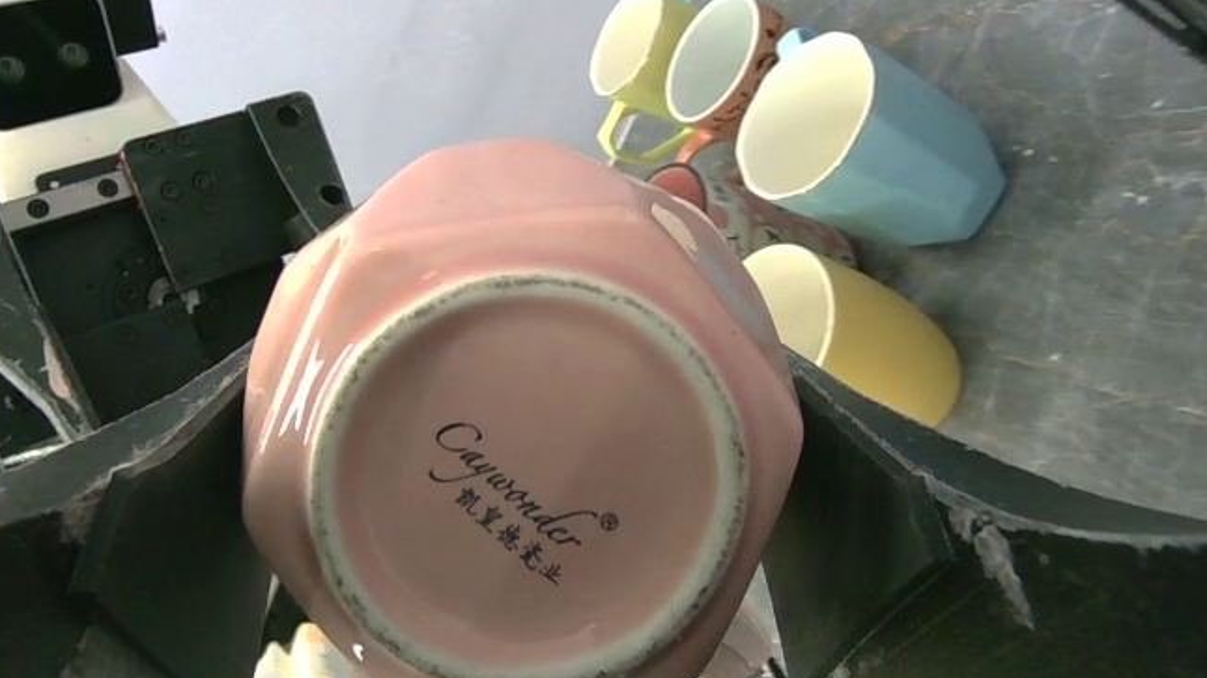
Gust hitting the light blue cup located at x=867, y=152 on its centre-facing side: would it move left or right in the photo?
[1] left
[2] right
2
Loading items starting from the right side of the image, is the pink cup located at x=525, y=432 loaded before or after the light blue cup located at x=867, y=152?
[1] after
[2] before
1
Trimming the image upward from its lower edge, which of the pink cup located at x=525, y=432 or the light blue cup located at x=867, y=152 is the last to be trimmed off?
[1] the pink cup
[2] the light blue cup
2
